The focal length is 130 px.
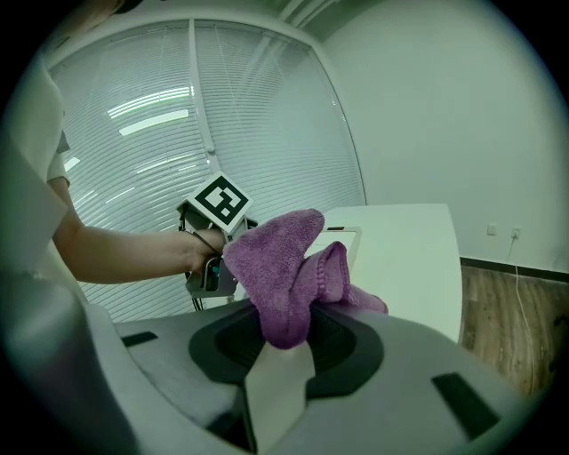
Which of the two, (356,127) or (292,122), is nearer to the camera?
(292,122)

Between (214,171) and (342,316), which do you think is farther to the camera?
(214,171)

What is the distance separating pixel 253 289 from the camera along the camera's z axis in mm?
79

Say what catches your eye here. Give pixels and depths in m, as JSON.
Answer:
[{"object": "purple fluffy terry cloth", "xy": [284, 267], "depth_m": 0.083}]

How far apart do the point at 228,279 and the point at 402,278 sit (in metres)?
0.279

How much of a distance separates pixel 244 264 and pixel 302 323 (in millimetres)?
55

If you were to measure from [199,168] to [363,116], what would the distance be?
1.231m

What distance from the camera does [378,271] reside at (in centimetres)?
22.5

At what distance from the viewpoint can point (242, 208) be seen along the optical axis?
17.3cm

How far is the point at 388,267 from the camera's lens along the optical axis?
0.223 meters

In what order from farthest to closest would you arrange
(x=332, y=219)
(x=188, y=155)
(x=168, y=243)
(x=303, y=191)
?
(x=303, y=191) → (x=332, y=219) → (x=188, y=155) → (x=168, y=243)

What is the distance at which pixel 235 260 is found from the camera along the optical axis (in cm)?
8.1

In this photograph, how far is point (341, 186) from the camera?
0.933 m

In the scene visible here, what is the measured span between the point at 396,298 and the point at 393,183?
1087 millimetres

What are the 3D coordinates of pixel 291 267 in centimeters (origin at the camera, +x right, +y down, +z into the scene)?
(0.3, 2.5, 8.4)

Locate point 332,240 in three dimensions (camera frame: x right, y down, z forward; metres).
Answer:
(0.090, 0.024, 0.254)

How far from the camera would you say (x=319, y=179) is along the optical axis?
0.798 meters

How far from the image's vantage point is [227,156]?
502mm
